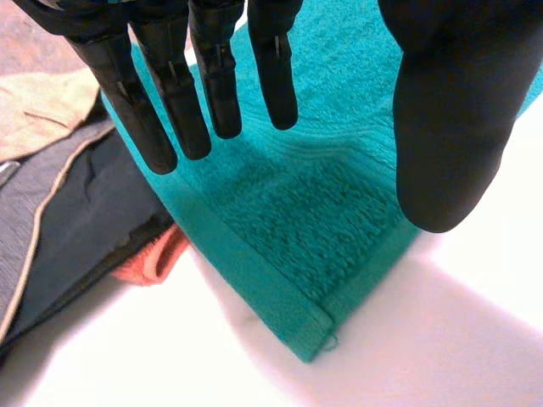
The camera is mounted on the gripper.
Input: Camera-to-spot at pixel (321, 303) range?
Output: 14.7 cm
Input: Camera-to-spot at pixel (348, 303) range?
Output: 14.6 cm
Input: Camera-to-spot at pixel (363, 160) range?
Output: 18.2 cm
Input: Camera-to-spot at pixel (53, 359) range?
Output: 17.4 cm
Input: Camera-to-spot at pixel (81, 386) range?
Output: 16.2 cm
